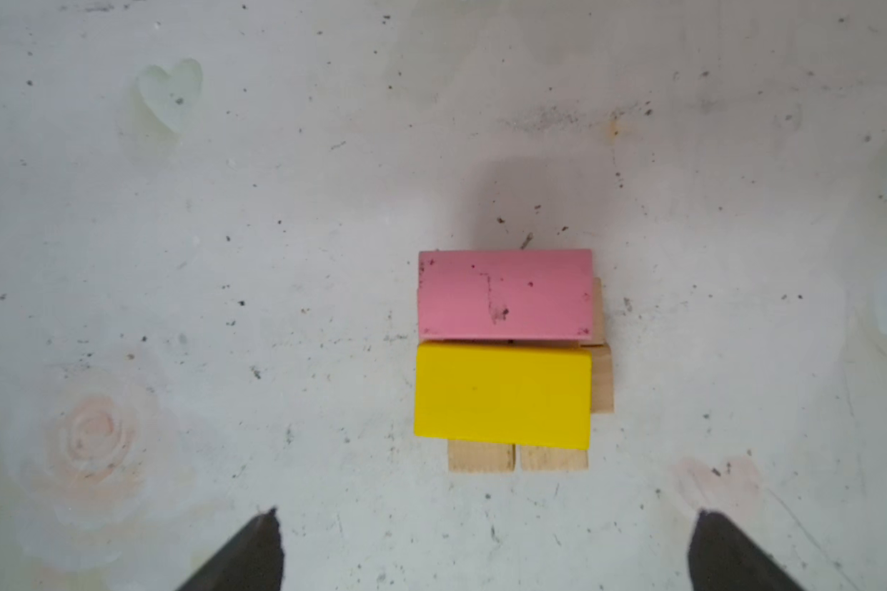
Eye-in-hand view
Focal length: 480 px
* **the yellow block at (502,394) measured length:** 0.059 m.
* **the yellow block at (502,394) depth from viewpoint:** 0.163 m.
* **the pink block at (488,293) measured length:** 0.059 m.
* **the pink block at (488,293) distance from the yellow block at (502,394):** 0.032 m.
